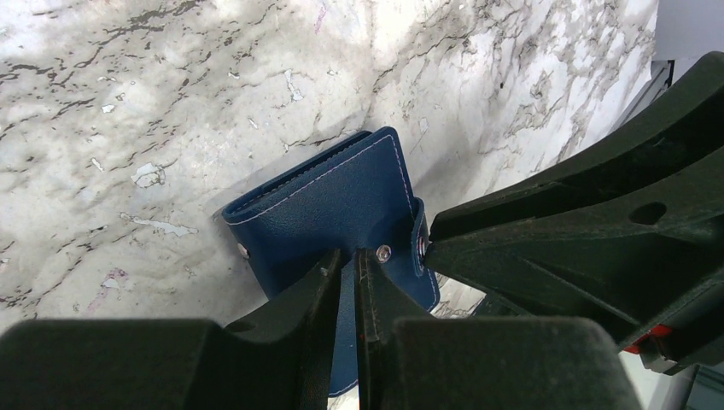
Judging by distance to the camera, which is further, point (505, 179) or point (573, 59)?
point (573, 59)

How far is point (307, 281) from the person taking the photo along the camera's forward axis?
105 millimetres

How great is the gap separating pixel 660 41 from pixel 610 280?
0.481 meters

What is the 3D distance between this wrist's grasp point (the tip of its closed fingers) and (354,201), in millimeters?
22

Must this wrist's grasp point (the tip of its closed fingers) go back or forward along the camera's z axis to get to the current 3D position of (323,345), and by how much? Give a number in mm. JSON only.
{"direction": "back", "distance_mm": 58}

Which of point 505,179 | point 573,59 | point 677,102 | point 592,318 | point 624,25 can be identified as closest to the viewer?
point 677,102

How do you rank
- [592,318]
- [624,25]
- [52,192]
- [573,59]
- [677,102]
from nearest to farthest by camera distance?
1. [52,192]
2. [677,102]
3. [592,318]
4. [573,59]
5. [624,25]

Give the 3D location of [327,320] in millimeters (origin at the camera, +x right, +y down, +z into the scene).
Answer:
(-11, 31, 104)

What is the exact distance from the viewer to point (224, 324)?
0.143 m

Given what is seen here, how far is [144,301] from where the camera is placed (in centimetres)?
12.1

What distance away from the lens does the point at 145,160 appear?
111mm

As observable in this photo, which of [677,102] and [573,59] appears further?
[573,59]

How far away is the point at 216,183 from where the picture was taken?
0.416 ft

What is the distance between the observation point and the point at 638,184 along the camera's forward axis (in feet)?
0.454

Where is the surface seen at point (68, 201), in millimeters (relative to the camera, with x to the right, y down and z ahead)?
(-82, -2, 101)

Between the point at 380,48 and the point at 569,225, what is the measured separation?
105mm

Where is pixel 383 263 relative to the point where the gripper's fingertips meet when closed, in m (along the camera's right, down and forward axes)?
(0.016, 0.006, 0.019)

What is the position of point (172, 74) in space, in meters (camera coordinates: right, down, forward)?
(-0.058, -0.040, 0.110)

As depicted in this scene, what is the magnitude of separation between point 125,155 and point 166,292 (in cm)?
4.7

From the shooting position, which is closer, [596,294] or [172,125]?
[172,125]

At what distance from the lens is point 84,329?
0.033 metres

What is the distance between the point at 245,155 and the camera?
0.432 feet

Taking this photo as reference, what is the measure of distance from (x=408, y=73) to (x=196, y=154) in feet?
0.344

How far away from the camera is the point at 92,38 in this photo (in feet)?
0.314

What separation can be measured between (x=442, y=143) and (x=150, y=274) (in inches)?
6.08

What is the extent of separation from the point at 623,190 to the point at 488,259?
0.187 ft

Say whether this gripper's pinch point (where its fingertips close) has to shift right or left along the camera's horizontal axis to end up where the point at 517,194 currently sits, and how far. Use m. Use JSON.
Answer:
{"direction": "right", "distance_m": 0.070}
